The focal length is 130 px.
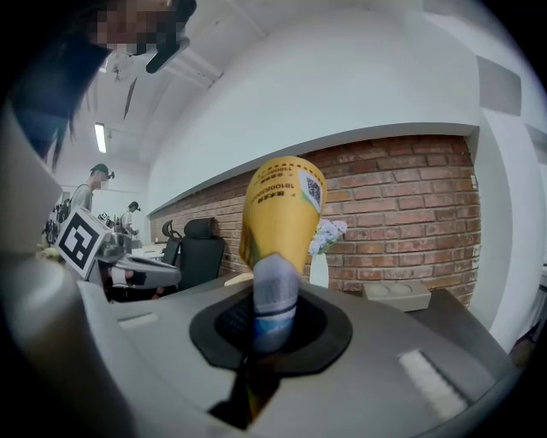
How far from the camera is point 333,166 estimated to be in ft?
1.844

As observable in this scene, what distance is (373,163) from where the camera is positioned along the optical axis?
18.55 inches

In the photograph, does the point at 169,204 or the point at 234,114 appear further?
the point at 169,204

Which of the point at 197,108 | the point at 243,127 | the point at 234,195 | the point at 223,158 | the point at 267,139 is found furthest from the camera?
the point at 197,108

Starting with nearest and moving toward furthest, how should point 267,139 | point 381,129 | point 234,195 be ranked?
1. point 381,129
2. point 267,139
3. point 234,195

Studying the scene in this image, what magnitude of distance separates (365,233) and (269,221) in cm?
56.0

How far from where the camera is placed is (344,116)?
40.2 centimetres

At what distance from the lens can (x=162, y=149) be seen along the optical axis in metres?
1.996

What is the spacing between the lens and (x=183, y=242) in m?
1.014

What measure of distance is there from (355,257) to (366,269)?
74mm

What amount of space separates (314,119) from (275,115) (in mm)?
218

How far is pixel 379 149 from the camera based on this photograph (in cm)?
45.0

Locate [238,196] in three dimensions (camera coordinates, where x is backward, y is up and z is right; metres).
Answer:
(-0.881, 0.139, -0.272)

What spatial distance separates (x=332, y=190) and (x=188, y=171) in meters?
1.270

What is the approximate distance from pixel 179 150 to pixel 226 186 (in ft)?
3.661

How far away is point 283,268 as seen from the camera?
0.077 metres

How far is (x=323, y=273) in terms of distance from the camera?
17.64 inches

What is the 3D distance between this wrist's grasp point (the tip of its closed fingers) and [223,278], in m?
0.801

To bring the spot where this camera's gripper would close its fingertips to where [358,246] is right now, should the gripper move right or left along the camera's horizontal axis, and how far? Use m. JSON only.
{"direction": "right", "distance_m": 0.362}

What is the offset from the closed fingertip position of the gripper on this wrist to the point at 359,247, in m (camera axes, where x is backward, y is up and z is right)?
(-0.392, -0.084, 0.365)

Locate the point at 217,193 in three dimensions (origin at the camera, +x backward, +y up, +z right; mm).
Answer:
(-1015, 186, -494)

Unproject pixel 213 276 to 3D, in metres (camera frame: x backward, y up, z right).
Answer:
(-0.800, -0.422, -0.442)

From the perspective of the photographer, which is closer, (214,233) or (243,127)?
(243,127)

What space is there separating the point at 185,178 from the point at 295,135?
1149mm

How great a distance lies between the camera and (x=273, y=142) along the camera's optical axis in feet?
1.874

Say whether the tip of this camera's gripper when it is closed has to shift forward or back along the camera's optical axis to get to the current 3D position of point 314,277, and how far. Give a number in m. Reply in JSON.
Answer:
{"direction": "forward", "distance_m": 0.357}

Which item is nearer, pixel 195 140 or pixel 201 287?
pixel 201 287
